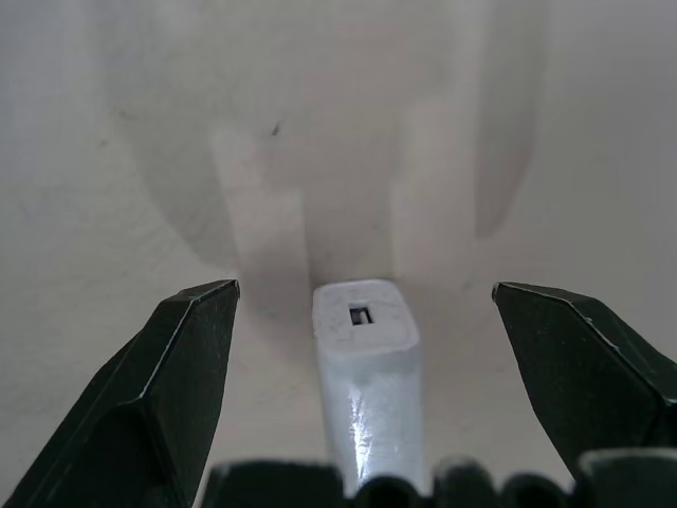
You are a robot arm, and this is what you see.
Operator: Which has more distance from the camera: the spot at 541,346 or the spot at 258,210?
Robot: spot at 258,210
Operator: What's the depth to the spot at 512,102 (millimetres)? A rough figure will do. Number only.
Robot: 111
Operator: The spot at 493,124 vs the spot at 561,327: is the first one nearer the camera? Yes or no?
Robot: No.
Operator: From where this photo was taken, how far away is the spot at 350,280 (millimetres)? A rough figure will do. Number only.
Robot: 123
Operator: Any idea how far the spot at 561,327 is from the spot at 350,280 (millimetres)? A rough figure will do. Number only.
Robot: 59
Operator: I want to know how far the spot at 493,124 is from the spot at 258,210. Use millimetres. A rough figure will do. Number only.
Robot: 68
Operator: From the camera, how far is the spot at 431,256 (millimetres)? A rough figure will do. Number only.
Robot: 124
